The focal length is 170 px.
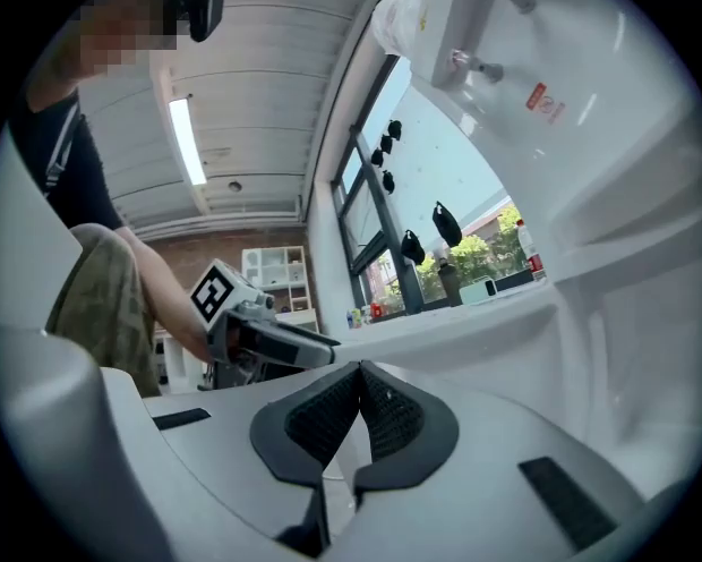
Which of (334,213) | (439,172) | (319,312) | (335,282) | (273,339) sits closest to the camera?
(273,339)

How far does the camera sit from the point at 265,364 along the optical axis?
0.693 ft

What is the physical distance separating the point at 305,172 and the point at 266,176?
635 mm

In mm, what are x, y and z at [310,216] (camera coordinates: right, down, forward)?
(-718, -1133, 2902)

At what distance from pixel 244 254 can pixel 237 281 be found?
290.3cm

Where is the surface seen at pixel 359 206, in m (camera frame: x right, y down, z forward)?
(0.089, -0.821, 1.801)

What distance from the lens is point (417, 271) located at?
115.9cm

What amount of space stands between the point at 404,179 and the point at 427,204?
319 mm

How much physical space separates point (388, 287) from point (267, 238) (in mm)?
2633

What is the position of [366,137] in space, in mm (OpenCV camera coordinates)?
(151, -1595, 1572)

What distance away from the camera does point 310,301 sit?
2.73 meters

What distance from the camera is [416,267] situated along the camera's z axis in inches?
45.76

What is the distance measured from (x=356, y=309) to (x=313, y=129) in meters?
2.41

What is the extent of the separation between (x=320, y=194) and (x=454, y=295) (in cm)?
235.6

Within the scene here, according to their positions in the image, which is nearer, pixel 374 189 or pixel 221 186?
pixel 374 189

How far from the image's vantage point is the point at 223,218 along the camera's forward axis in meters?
2.52

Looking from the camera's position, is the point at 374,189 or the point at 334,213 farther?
the point at 334,213

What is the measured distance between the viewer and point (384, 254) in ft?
5.03

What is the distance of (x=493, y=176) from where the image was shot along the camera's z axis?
1.884 ft

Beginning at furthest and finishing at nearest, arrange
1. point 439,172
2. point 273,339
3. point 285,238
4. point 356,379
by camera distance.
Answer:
1. point 285,238
2. point 439,172
3. point 273,339
4. point 356,379

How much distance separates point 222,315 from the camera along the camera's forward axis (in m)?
0.16

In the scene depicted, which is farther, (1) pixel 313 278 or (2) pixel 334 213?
(1) pixel 313 278

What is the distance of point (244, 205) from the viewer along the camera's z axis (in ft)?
9.26
